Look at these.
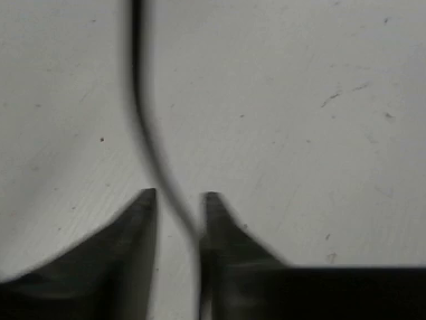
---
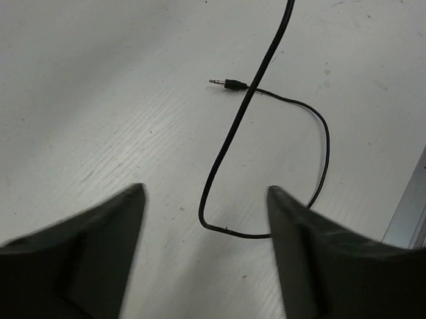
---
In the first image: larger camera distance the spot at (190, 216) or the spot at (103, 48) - the spot at (103, 48)
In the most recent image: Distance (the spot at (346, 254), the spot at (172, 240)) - 16 centimeters
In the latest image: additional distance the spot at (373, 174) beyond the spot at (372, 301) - 18 centimeters
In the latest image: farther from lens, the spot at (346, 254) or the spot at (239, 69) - the spot at (239, 69)
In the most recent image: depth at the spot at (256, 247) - 21 centimeters
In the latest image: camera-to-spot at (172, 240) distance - 21 centimeters
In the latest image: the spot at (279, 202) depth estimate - 12 centimeters
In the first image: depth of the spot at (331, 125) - 27 centimeters
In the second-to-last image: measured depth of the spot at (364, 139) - 27 centimeters
